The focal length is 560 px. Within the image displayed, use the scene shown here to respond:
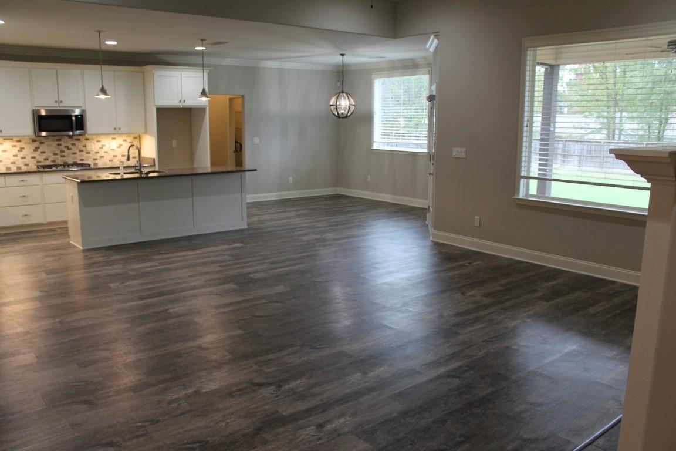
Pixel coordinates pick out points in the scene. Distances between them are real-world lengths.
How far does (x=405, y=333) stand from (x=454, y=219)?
10.5 feet

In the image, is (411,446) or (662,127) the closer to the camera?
(411,446)

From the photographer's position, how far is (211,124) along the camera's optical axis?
472 inches

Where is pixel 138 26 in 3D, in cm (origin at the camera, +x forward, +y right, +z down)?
(639, -226, -226)

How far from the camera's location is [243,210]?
8.10 meters

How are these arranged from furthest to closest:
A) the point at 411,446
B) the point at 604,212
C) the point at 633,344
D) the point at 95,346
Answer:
the point at 604,212 → the point at 95,346 → the point at 411,446 → the point at 633,344

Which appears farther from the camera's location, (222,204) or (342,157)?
(342,157)

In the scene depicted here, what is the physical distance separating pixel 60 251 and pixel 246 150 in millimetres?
4480

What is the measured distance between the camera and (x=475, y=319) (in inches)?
176

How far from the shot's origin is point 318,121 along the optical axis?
11391 mm

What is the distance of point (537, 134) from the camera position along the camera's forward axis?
6059mm

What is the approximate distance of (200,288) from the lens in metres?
5.26

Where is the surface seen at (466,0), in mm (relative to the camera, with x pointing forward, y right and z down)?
(6527, 1487, -2610)

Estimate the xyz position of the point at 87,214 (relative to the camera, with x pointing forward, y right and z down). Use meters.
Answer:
(6.73, -3.00, -0.14)

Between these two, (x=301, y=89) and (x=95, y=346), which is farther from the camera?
(x=301, y=89)

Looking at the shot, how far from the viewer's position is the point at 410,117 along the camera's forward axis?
10.2 metres

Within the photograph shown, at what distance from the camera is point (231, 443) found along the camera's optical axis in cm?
274

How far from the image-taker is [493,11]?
627cm

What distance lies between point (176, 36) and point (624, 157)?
649 cm

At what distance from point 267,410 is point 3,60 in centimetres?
730

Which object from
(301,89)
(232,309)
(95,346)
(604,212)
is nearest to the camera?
(95,346)

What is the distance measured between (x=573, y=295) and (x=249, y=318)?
2.92 meters

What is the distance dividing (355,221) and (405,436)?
6.00 meters
